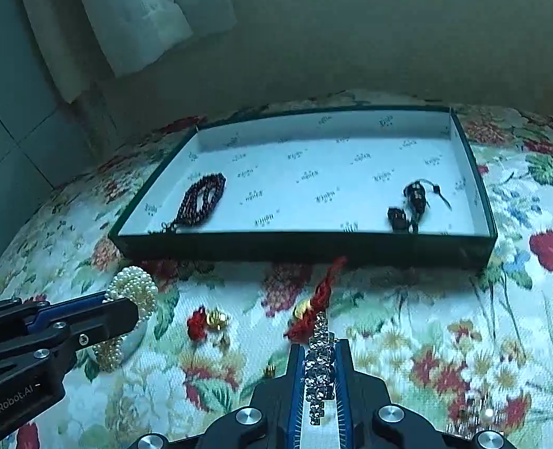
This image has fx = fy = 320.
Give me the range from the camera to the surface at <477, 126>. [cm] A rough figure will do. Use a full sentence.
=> The estimated depth of the surface at <477, 126> from the camera is 37 cm.
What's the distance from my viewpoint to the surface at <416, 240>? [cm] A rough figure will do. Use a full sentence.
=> The surface at <416, 240> sits 19 cm from the camera.
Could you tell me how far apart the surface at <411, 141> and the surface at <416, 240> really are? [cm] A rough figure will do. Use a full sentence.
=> The segment joining the surface at <411, 141> and the surface at <416, 240> has a length of 19 cm.
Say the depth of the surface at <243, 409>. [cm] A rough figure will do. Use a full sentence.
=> The surface at <243, 409> lies at roughly 8 cm from the camera.
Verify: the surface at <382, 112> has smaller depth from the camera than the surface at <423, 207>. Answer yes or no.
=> No.
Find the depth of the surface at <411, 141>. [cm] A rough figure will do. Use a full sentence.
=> The z-distance from the camera to the surface at <411, 141> is 34 cm.
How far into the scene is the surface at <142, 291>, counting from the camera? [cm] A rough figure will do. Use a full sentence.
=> The estimated depth of the surface at <142, 291> from the camera is 17 cm.
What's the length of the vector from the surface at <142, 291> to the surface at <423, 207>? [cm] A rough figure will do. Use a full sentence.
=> The segment joining the surface at <142, 291> and the surface at <423, 207> has a length of 21 cm.
